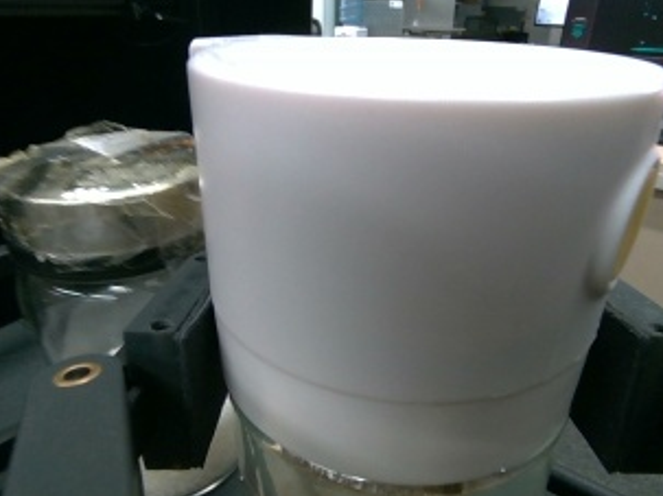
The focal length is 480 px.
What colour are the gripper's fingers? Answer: Black or dark grey.
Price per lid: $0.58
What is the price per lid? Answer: $0.58
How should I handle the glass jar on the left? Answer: Gently, since glass can break.
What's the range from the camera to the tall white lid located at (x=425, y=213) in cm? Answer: 4.6 centimeters
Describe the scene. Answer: A large, smooth cylindrical cover sits on a glass container between the gripper's fingers. Another glass jar, its top covered in clear, shiny wrapping, stands to the left. The background is mostly dark, with part of a room and screens visible at the top.
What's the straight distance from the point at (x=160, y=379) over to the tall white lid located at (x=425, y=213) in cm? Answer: 4.9 centimeters
